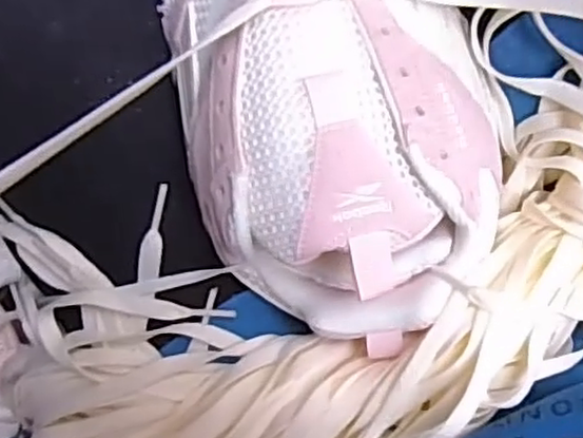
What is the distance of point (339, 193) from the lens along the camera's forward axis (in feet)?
0.837

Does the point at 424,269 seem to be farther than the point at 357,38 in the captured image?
Yes

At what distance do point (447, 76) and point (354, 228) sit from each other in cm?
7.1

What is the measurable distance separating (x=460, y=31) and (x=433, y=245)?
8.6 cm

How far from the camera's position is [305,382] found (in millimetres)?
308

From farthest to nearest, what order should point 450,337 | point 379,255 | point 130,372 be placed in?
point 130,372
point 450,337
point 379,255

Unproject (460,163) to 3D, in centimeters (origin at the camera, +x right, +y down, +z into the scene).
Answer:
(6.3, -2.1, 26.4)

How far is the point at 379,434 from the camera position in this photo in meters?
0.297

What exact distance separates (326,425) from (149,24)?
0.596ft

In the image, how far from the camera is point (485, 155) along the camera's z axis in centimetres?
27.8

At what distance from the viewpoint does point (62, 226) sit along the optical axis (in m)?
0.312

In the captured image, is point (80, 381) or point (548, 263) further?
point (80, 381)

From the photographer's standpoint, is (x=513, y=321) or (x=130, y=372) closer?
(x=513, y=321)

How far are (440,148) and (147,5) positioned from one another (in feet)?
0.450

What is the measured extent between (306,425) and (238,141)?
0.399ft

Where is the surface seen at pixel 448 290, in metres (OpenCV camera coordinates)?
(0.065, 0.030, 0.292)

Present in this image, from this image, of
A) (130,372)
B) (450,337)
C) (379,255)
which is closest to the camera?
(379,255)

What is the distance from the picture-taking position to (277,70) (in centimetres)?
25.7

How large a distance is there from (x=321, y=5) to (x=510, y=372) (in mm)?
162

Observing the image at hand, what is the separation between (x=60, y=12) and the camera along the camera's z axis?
290mm

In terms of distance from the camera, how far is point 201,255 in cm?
30.5

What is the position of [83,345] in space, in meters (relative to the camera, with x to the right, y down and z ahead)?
(-0.090, 0.056, 0.327)

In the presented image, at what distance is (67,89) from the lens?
29.0 centimetres
